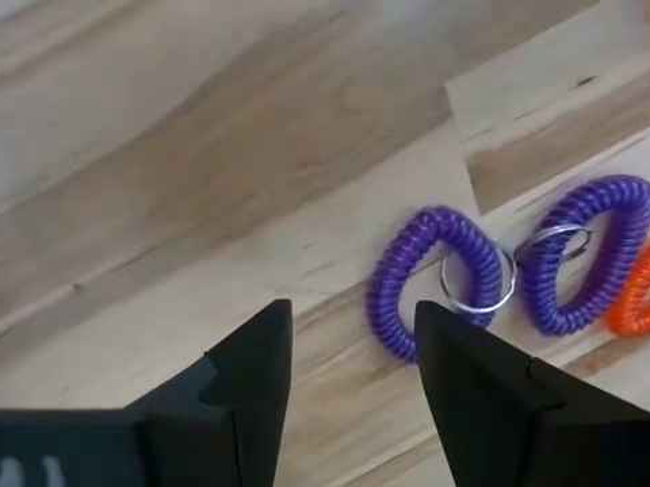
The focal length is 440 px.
Poking the purple spring keychain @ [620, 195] so it moves toward the image's vertical centre line: right or left side?
A) right
B) left
A) right
If the purple spring keychain were pushed a little toward the right edge of the frame, would it get farther from the centre?
A) no
B) yes
B) yes
